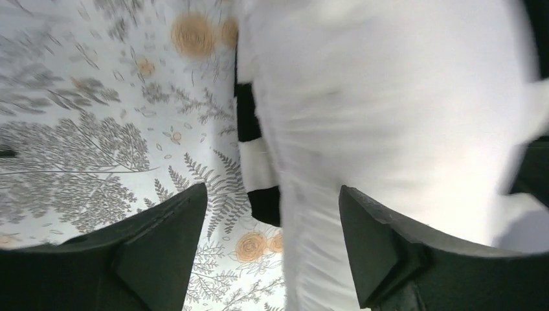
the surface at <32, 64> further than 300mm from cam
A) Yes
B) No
B
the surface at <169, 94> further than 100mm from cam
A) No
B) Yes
B
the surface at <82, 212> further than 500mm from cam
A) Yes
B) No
B
